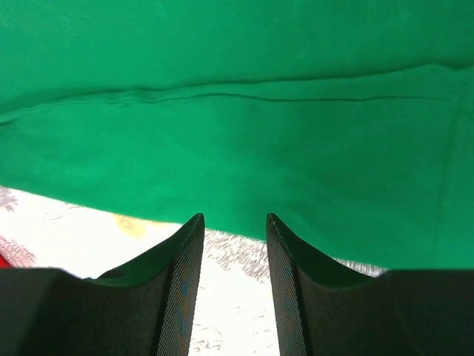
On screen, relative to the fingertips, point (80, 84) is higher.
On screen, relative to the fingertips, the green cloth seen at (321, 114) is higher.
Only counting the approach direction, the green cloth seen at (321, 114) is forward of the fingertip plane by 4.1 centimetres.
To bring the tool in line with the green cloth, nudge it right.
